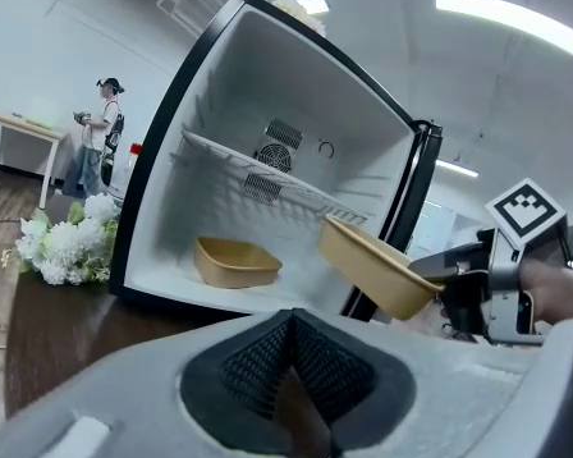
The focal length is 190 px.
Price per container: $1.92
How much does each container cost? $1.92 each
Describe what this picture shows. A gripper holds a tan container at an open mini fridge with another tan container inside, while a person in a cap stands in the background.
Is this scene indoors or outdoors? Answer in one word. Indoors
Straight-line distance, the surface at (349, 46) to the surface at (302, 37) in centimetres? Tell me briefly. I'd say 365 cm.
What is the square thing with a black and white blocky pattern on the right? It is a printed visual marker tag.
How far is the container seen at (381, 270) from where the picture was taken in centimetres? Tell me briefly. 19 cm from the camera.
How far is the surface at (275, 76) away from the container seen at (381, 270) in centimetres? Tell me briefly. Around 38 cm, point to point.
